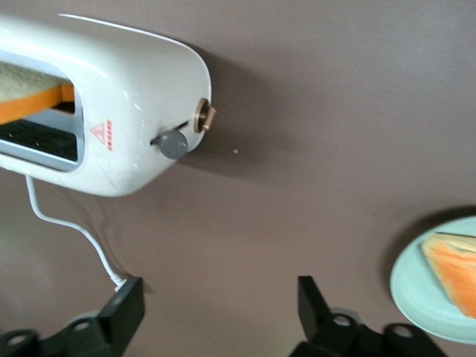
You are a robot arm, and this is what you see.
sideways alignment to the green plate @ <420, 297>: 25 centimeters to the right.
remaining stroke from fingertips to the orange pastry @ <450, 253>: 17 centimeters.
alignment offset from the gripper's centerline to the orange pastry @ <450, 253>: 26 centimeters to the right, 6 centimeters down.
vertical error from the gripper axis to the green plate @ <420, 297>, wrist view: 14 centimeters down.
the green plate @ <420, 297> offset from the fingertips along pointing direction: 22 centimeters.
